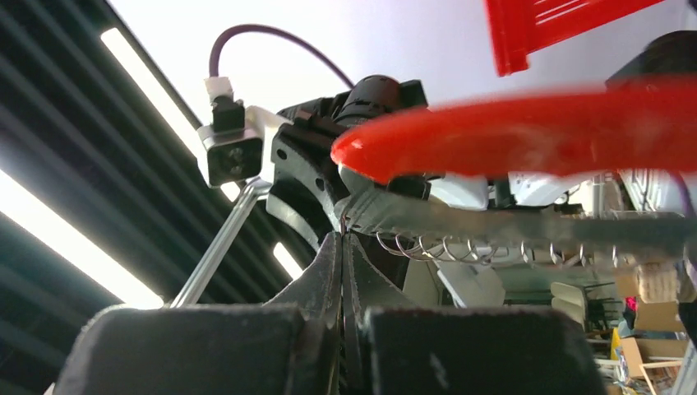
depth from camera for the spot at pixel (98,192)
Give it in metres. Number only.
1.725

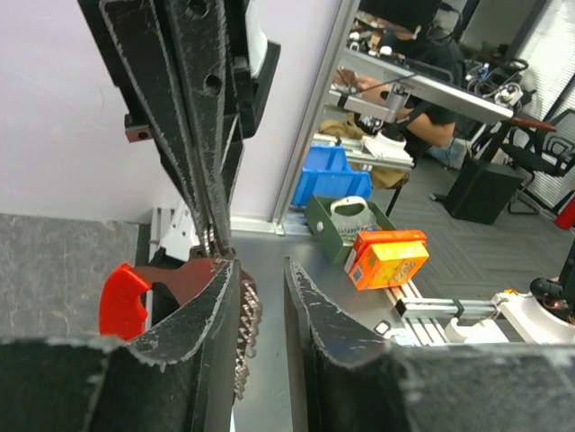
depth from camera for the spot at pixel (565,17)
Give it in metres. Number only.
3.887

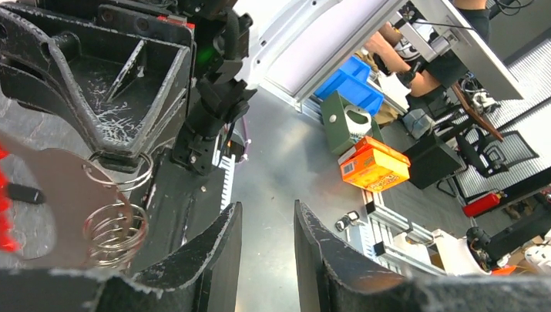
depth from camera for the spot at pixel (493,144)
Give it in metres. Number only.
3.778

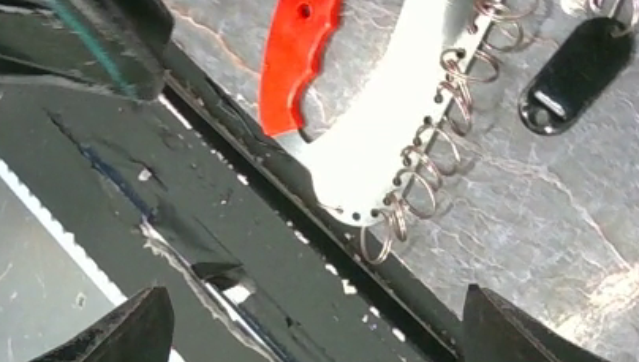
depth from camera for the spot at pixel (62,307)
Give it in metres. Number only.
0.428

